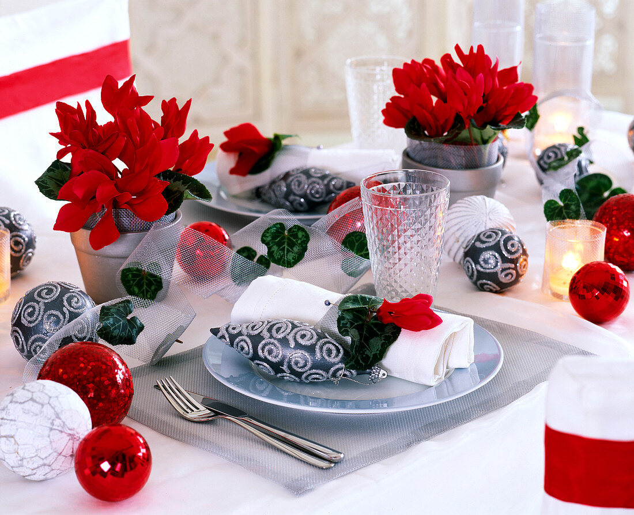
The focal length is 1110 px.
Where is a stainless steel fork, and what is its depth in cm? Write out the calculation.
Position in the image: (207, 414)
Edge pixels: (157, 383), (329, 468)
Apparent span = sqrt((329 - 157)**2 + (468 - 383)**2) = 192 px
Real span ~ 17.0 cm
Distance = focal length * real span / apparent span = 1110 * 17.0 / 192 = 98.3 cm
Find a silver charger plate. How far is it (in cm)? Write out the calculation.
Position in the image: (350, 389)
Edge pixels: (221, 382), (497, 372)
Apparent span = sqrt((497 - 221)**2 + (382 - 372)**2) = 276 px
Real span ~ 24.6 cm
Distance = focal length * real span / apparent span = 1110 * 24.6 / 276 = 98.9 cm
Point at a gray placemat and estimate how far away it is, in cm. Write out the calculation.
Position in the image: (337, 427)
Edge pixels: (131, 417), (584, 354)
Apparent span = sqrt((584 - 131)**2 + (417 - 354)**2) = 457 px
Real span ~ 40.3 cm
Distance = focal length * real span / apparent span = 1110 * 40.3 / 457 = 97.9 cm
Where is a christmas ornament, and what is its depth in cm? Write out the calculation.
Position in the image: (291, 350)
Edge pixels: (211, 329), (387, 375)
Apparent span = sqrt((387 - 211)**2 + (375 - 329)**2) = 182 px
Real span ~ 16.1 cm
Distance = focal length * real span / apparent span = 1110 * 16.1 / 182 = 98.2 cm
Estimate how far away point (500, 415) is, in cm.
98.6
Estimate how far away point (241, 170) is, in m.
1.493
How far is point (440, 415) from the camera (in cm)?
98.7
